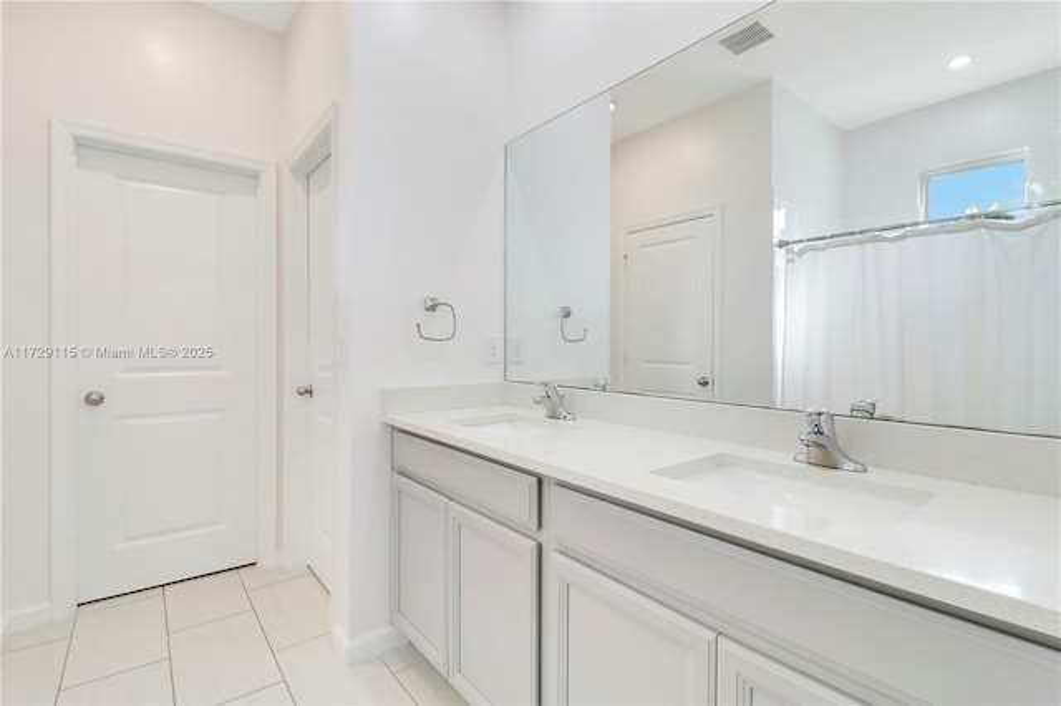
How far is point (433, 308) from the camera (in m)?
1.94
